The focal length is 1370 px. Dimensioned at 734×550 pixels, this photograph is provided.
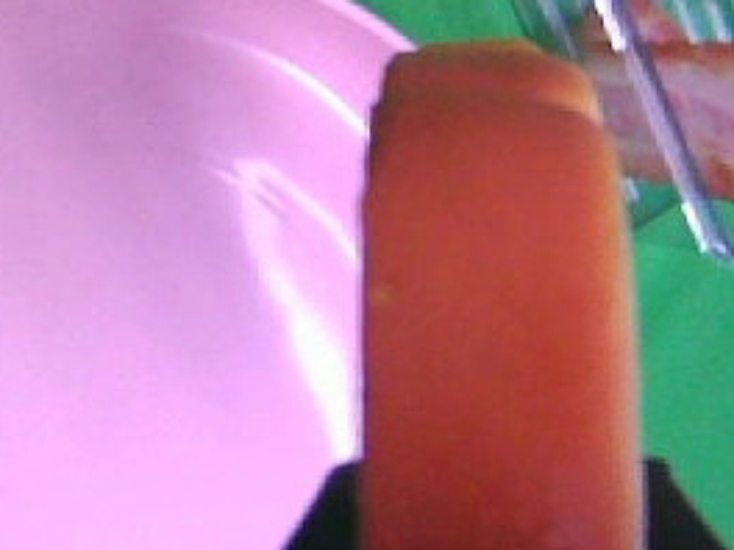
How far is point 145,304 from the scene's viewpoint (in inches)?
12.58

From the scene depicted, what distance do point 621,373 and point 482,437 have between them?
0.034ft

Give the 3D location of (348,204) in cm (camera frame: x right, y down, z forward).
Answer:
(-0.4, -1.7, 33.1)

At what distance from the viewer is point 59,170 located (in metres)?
0.30

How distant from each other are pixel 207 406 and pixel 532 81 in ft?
0.77

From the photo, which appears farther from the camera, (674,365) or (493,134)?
(674,365)

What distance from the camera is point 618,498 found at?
88 millimetres

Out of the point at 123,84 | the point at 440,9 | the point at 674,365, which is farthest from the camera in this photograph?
the point at 674,365

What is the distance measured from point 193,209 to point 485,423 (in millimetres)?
243

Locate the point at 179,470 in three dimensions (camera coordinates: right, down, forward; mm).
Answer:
(-43, 45, 324)

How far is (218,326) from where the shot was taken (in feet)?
1.08

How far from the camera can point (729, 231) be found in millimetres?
357

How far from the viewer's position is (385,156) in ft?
0.31

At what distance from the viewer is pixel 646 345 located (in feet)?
1.31

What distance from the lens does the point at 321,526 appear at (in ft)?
0.34

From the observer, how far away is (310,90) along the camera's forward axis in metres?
0.33

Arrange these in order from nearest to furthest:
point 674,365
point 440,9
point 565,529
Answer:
point 565,529
point 440,9
point 674,365

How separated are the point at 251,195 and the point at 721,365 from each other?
0.17m

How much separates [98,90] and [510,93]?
0.729ft

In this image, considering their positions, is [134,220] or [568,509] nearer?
[568,509]

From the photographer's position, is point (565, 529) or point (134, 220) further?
point (134, 220)

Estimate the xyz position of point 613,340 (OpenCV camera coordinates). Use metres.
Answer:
(0.016, 0.004, 0.090)

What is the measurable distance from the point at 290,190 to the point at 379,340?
0.24 meters
